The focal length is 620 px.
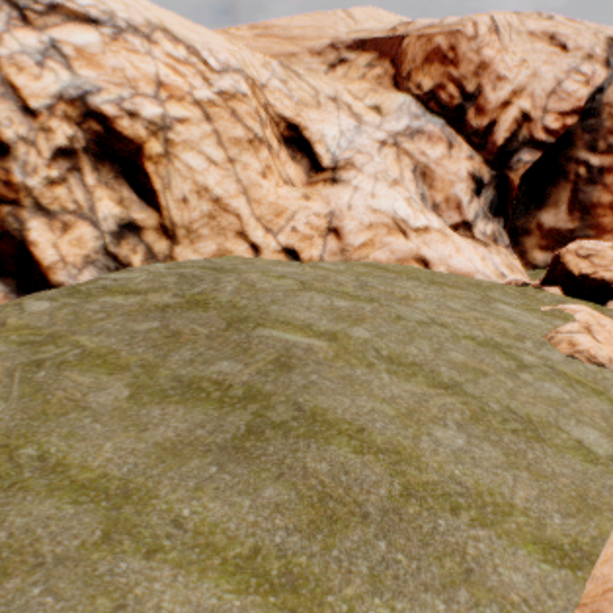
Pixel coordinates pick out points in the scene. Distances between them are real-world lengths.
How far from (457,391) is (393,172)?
20.7m

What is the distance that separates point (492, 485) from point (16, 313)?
546 inches

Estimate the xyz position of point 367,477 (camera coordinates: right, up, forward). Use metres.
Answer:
(0.99, -2.69, 9.65)

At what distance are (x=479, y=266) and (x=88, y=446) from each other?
21661 mm

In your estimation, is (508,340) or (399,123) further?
(399,123)

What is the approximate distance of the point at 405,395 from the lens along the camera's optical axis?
12.3m

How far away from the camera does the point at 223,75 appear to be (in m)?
26.5

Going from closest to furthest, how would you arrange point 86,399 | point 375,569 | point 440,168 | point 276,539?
point 375,569, point 276,539, point 86,399, point 440,168

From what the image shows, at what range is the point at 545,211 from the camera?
1395 inches

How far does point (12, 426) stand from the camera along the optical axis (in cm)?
1255

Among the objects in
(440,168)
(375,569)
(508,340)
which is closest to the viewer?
(375,569)

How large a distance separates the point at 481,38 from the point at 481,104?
3747 mm

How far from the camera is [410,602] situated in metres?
7.63

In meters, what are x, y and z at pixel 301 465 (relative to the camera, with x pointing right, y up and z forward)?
(-0.04, -2.57, 10.07)

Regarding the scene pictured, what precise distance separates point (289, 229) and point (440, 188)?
977 centimetres

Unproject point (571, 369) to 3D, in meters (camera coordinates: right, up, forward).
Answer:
(6.57, -1.56, 14.57)

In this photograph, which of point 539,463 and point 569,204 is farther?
point 569,204

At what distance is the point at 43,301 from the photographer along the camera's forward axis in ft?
62.7

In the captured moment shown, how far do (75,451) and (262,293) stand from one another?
7291 millimetres

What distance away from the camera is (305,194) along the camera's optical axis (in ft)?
90.9

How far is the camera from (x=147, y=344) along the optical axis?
15.3 metres

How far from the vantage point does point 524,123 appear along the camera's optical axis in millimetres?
33219

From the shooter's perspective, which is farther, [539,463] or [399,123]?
[399,123]
